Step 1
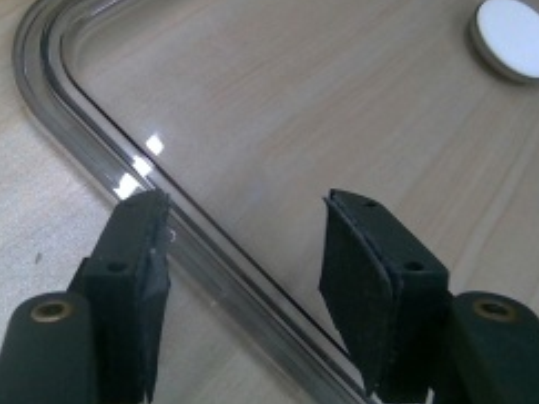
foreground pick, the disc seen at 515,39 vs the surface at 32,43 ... The surface at 32,43.
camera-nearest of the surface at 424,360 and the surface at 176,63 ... The surface at 424,360.
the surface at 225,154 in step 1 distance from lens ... 12.8 cm.
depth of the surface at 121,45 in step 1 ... 12.8 cm.
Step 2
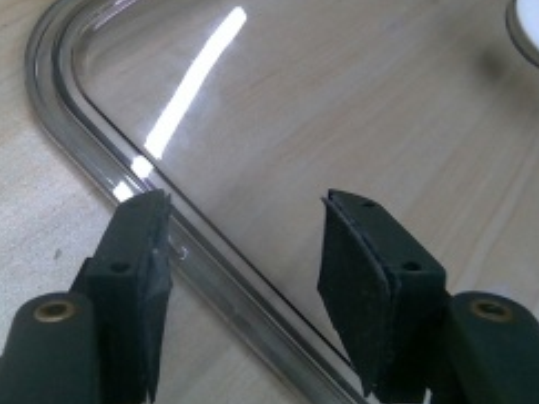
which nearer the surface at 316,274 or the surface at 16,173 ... The surface at 16,173.
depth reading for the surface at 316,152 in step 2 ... 14.3 cm.
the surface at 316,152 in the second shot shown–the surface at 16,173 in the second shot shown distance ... 8.2 cm.
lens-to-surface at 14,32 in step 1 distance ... 11.7 cm.
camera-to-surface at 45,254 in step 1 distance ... 10.0 cm.
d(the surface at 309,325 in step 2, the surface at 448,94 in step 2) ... 10.5 cm.
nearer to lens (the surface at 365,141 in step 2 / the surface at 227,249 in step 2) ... The surface at 227,249 in step 2.
